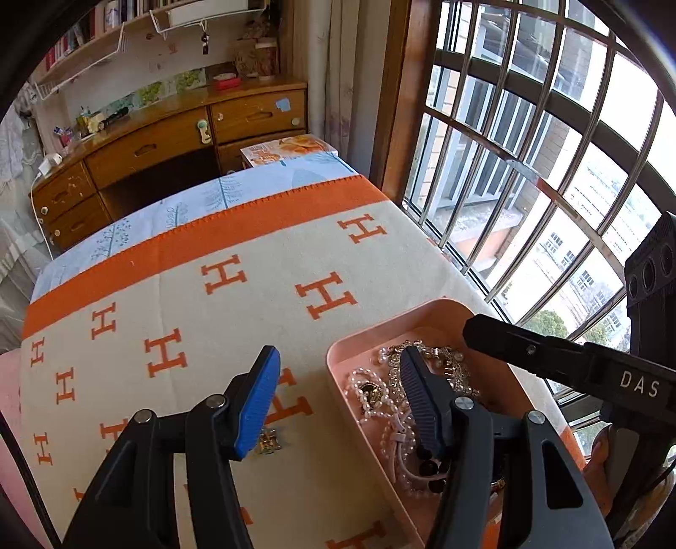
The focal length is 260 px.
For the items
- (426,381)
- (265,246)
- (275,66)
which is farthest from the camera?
(275,66)

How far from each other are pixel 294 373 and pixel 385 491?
0.403 feet

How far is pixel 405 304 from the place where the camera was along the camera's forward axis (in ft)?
0.837

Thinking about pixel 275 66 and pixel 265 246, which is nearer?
pixel 265 246

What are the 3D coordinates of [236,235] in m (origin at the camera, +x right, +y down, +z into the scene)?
(-0.125, -0.064, 0.303)

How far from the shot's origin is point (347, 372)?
0.682 ft

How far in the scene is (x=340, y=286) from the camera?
0.264 metres

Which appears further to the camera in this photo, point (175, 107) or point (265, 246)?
point (175, 107)

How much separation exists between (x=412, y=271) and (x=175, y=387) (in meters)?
0.271

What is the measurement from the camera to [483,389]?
0.189 meters

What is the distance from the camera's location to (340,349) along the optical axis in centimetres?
18.9

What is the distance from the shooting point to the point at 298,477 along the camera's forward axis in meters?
0.157

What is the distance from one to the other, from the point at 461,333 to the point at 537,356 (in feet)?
0.402

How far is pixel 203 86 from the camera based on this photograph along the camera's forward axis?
848 mm

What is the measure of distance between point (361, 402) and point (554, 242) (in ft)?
1.770

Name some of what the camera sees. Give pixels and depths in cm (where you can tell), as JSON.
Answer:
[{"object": "barred window", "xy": [528, 148]}, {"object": "pink tray", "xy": [444, 306], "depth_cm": 20.9}, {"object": "blanket", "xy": [190, 304], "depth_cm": 24.2}, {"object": "wooden desk", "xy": [169, 139], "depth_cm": 63.5}, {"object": "pearl strand", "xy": [372, 406]}]

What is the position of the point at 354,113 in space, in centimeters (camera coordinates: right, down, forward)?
(6.4, -62.4, 78.7)

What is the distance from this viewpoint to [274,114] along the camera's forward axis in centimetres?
73.5
